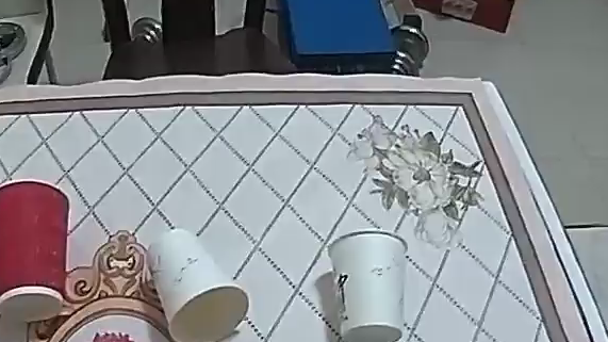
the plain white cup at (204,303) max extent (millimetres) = 100
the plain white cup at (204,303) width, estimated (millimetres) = 60
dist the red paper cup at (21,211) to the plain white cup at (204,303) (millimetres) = 190
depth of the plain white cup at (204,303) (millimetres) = 537
